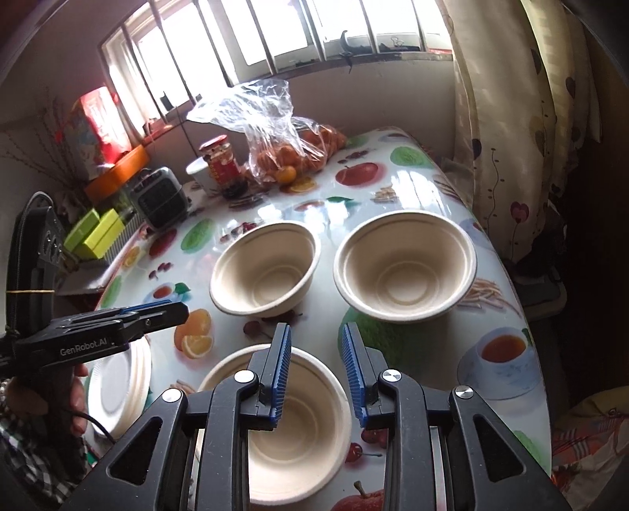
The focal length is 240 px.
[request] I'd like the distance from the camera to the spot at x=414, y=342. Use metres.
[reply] About 0.199 m from the camera.
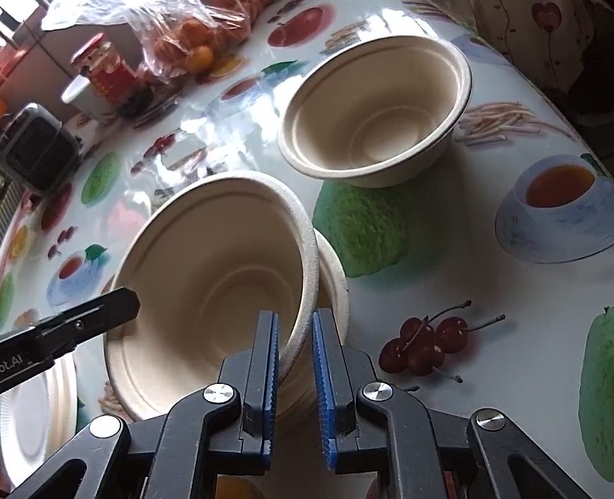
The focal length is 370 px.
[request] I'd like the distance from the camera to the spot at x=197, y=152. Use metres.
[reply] About 0.356 m from the camera.
